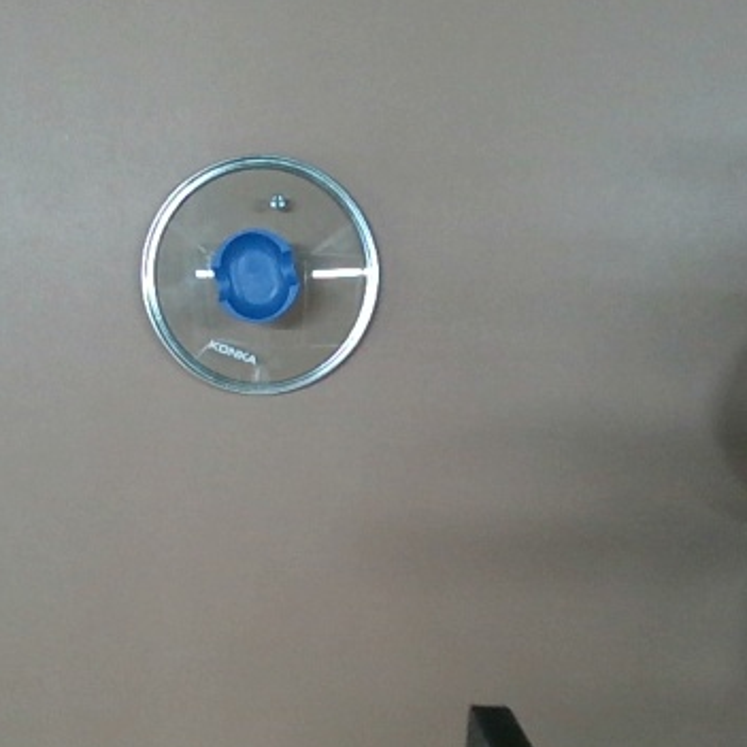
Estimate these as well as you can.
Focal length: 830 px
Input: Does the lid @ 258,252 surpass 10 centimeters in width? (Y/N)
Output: Y
